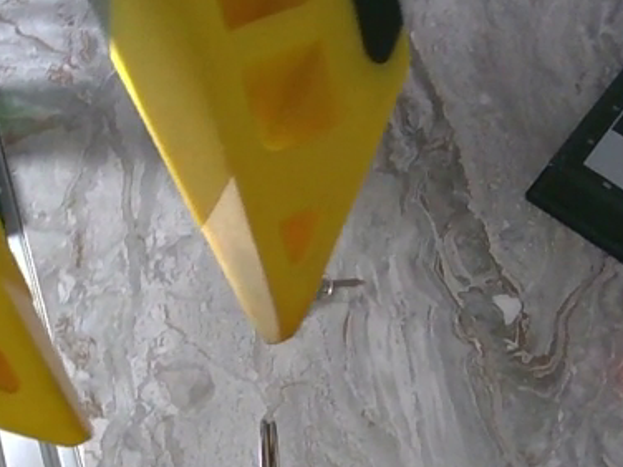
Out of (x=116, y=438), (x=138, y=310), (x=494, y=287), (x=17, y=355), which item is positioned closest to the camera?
(x=17, y=355)

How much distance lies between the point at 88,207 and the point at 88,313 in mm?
80

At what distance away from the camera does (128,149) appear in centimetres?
46.8

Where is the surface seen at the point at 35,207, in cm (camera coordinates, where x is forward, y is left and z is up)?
(43.6, 19.0, 1.8)

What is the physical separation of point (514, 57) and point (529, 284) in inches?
8.22

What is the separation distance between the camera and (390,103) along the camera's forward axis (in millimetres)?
81

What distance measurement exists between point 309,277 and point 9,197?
41.3cm

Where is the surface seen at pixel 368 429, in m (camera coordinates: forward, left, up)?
(0.388, -0.035, -0.120)

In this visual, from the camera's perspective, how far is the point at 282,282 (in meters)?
0.080

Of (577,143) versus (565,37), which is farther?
(565,37)

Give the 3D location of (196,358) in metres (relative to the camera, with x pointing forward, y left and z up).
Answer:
(0.397, 0.072, -0.078)

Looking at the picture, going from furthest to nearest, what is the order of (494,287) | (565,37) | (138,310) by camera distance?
1. (565,37)
2. (494,287)
3. (138,310)

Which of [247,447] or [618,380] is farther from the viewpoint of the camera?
[618,380]

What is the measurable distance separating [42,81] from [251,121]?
472mm

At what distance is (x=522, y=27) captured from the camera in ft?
1.893

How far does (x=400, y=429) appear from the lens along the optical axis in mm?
391

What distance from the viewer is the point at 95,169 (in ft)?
1.496

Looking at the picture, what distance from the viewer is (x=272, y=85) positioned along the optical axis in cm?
7.8

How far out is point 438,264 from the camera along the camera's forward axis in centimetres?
45.2

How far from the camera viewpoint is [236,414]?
1.255ft

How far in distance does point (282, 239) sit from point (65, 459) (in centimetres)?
33.8

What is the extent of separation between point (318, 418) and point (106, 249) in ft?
0.587

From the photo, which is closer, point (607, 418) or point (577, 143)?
point (607, 418)
